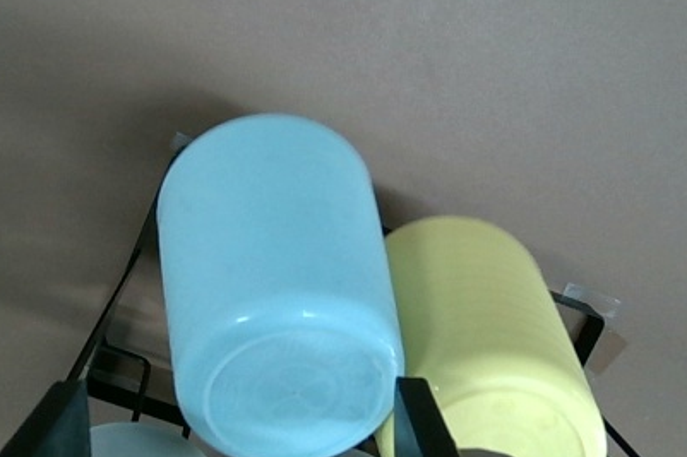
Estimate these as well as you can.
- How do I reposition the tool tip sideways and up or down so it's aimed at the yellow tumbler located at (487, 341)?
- 6.2cm to the right, 1.3cm up.
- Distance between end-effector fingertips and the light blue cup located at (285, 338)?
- ~1.9cm.
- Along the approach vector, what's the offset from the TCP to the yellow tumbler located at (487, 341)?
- ~0.6cm.
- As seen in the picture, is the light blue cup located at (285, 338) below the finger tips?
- No.
